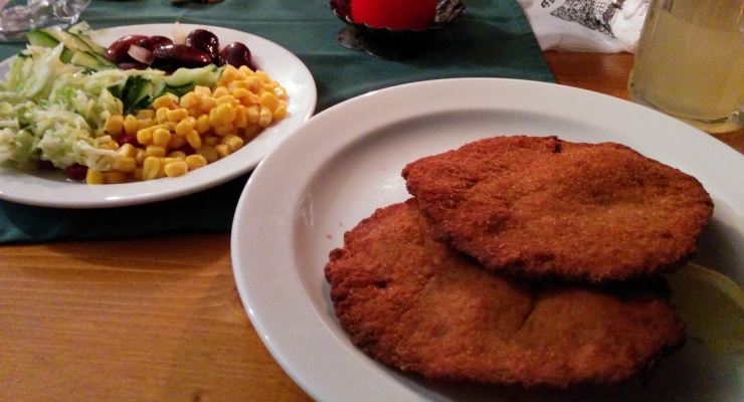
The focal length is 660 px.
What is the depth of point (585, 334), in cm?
27.6
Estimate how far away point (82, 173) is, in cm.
39.4
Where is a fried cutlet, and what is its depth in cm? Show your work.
Position in the image: (488, 314)
Opposite edges: (325, 274), (678, 347)
Size in the image = √((678 - 325)² + (347 - 274)²) = 360 px
Real size ≈ 15.5 cm
Depth = focal length × real size / size in the image = 660 × 15.5 / 360 = 28.4 cm
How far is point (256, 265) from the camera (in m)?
0.306
